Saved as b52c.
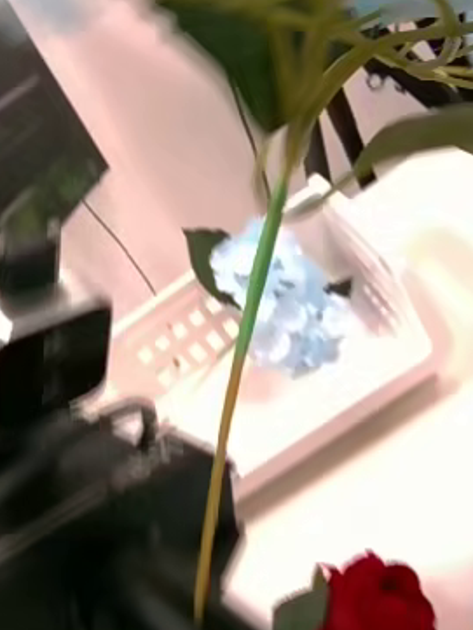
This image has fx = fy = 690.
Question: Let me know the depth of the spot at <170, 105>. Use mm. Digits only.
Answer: 2203

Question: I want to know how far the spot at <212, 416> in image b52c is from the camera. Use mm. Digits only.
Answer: 742

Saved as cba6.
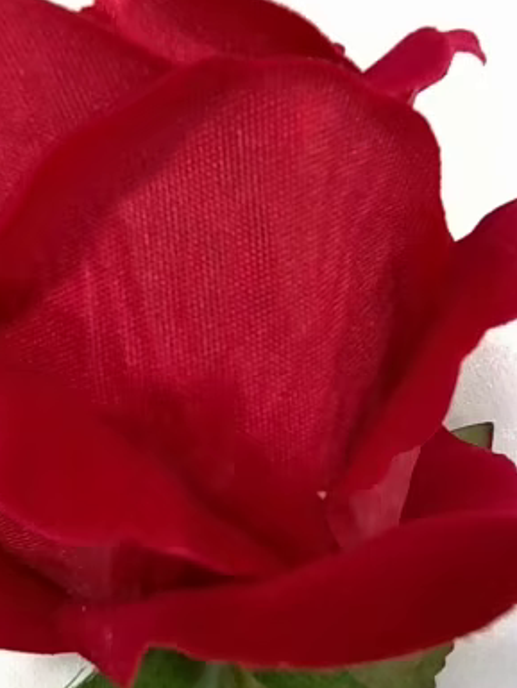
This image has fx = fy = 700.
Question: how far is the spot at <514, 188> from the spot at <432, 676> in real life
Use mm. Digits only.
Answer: 84

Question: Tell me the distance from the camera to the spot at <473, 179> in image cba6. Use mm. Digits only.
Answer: 128

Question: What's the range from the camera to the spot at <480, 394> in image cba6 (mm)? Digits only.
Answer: 121

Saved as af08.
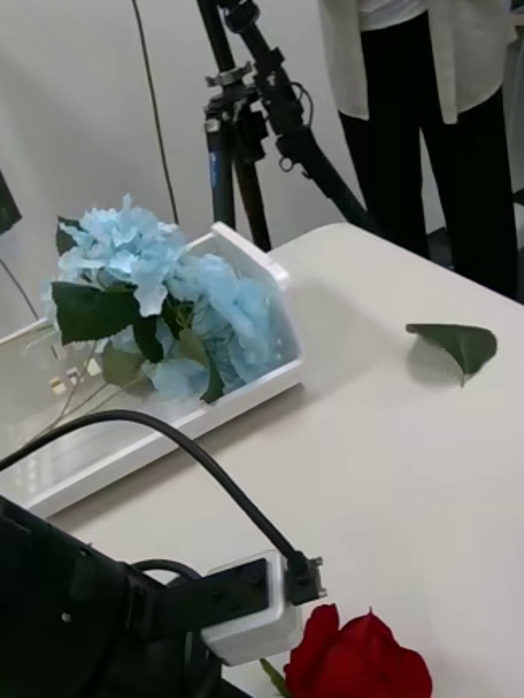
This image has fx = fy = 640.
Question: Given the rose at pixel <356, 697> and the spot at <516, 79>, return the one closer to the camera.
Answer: rose at pixel <356, 697>

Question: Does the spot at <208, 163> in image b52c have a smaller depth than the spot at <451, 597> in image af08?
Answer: no

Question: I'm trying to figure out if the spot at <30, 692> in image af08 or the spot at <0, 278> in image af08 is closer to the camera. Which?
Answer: spot at <30, 692> in image af08

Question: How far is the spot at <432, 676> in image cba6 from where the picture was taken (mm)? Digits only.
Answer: 112

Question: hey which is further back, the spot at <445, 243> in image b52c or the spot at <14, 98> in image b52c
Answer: spot at <14, 98> in image b52c

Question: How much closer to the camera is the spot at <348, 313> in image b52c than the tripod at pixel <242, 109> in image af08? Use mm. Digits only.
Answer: 401

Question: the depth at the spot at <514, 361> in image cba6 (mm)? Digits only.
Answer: 122

